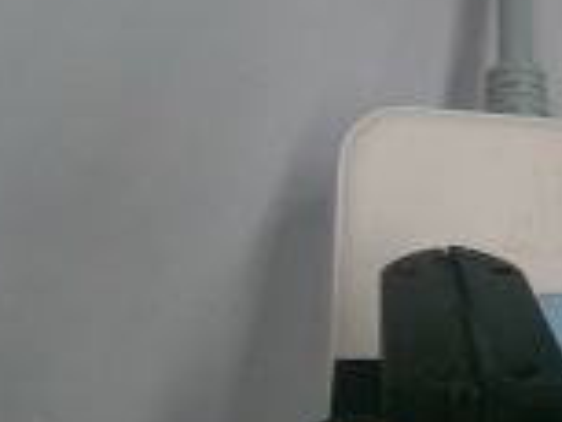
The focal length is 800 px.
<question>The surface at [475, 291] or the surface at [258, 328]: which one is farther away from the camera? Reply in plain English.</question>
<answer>Looks like the surface at [258, 328].</answer>
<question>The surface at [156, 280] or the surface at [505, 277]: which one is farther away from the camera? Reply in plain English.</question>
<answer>Looks like the surface at [156, 280].</answer>
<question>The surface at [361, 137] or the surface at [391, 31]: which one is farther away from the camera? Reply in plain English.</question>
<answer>Looks like the surface at [391, 31].</answer>
